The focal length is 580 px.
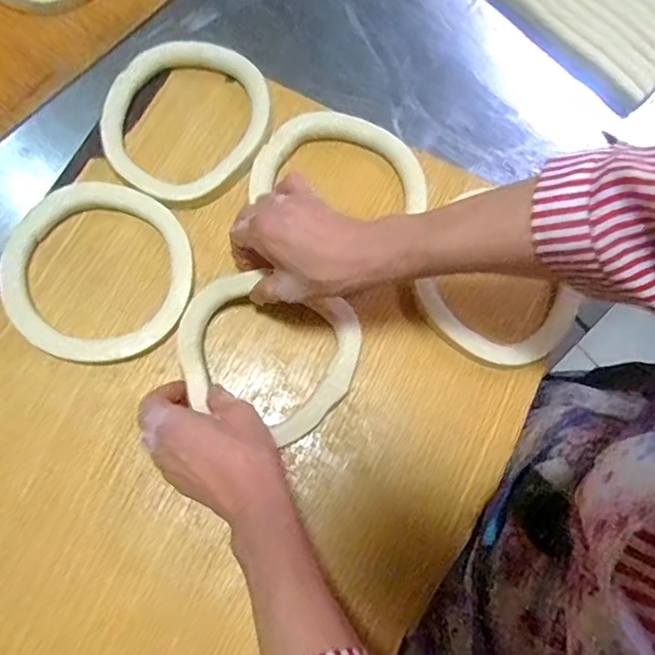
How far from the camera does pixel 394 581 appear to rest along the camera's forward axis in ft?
1.479

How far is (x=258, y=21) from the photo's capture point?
59.7 cm

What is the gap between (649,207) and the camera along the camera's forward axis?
296mm

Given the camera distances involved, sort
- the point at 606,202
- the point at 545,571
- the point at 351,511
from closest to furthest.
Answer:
the point at 606,202 < the point at 545,571 < the point at 351,511

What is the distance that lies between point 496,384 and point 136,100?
422 millimetres

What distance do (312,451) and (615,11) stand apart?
1.789 ft

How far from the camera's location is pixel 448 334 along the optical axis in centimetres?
49.8

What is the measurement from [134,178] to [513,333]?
363mm

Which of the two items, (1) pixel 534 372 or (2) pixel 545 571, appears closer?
(2) pixel 545 571

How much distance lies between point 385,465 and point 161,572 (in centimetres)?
19.4

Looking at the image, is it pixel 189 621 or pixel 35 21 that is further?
pixel 35 21

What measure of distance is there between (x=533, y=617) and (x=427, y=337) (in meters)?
0.232

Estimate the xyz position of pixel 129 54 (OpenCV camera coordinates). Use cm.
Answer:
(-20.1, -27.6, 58.7)

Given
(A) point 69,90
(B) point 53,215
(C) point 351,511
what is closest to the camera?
(C) point 351,511

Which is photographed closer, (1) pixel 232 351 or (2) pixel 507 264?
(2) pixel 507 264

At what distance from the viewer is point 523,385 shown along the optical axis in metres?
0.501

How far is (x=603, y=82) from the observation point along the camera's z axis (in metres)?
0.588

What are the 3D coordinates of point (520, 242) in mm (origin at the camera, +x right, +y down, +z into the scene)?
(114, -50, 341)

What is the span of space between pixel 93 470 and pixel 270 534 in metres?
0.188

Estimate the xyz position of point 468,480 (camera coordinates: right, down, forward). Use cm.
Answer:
(11.7, 12.7, 48.1)

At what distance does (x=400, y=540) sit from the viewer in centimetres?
46.2

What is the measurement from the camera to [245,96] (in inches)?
22.19

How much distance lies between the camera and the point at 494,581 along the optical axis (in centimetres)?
40.0
